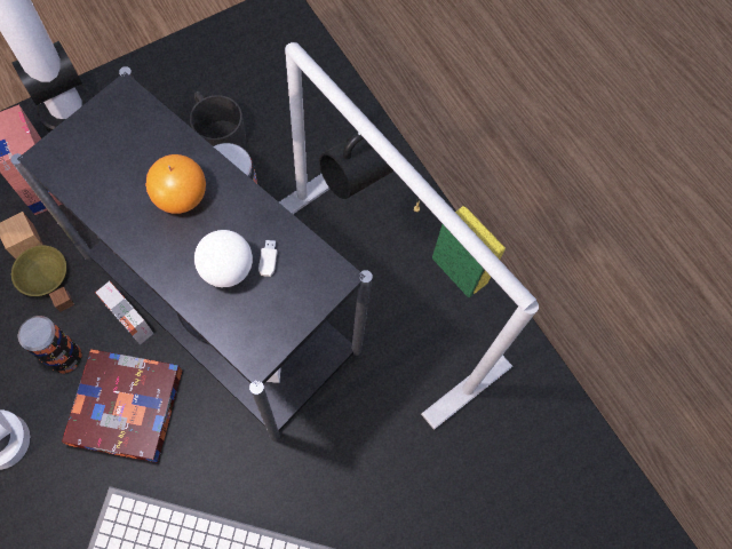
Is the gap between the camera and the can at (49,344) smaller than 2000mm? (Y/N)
Y
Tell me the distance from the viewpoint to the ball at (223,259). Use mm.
836
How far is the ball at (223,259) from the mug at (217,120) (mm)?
578
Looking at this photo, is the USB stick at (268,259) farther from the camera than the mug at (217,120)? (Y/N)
N
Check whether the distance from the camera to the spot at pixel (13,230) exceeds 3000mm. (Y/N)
N
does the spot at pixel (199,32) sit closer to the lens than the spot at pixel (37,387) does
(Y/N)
N
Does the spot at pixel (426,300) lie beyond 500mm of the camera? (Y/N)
Y
